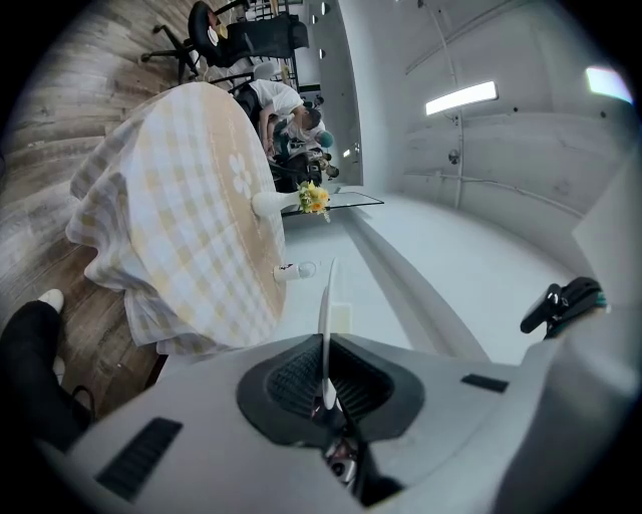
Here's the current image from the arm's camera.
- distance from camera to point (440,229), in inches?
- 41.3 inches
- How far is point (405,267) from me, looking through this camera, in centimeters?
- 77.4 centimeters
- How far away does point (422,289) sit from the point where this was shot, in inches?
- 25.0 inches
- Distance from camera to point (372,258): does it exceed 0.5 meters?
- Yes
